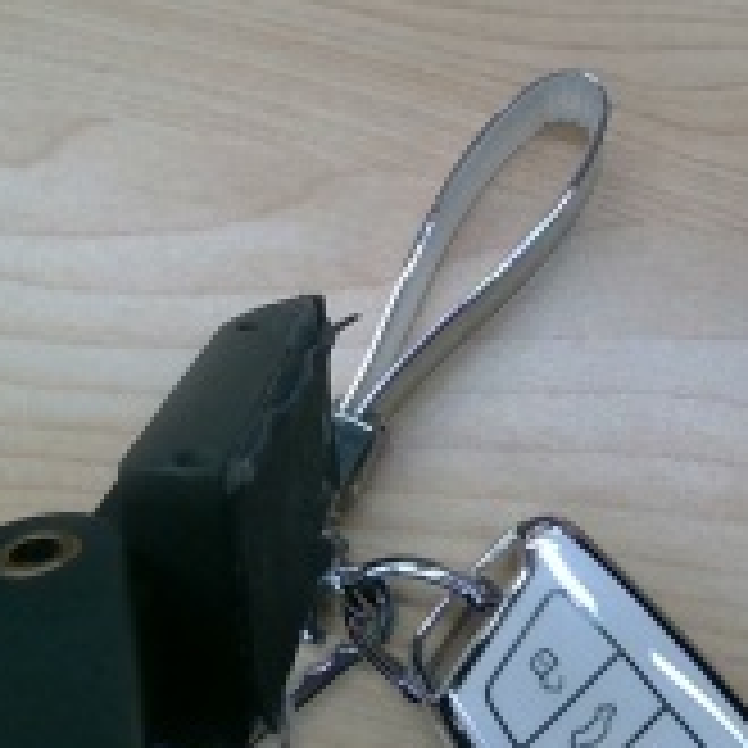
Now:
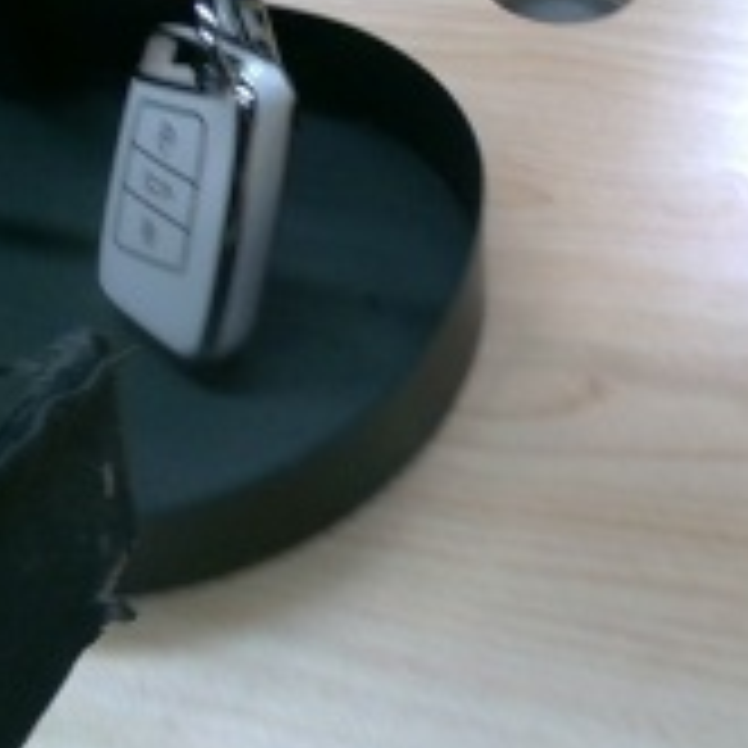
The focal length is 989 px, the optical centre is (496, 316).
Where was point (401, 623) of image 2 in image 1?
out of view
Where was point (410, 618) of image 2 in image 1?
out of view
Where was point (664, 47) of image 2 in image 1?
out of view
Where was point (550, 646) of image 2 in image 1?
out of view
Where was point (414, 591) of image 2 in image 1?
out of view
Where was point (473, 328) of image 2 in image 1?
out of view
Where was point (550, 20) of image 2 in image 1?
out of view
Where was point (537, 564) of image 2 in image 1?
out of view
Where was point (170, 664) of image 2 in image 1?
out of view
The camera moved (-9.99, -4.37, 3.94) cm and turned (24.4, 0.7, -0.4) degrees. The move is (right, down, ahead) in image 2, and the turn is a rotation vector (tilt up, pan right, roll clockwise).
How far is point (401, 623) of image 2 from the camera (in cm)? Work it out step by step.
Match in image 1: out of view, so can't triangulate
Estimated depth ≈ 18.1 cm
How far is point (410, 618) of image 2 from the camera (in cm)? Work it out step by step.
Match in image 1: out of view, so can't triangulate
Estimated depth ≈ 18.1 cm
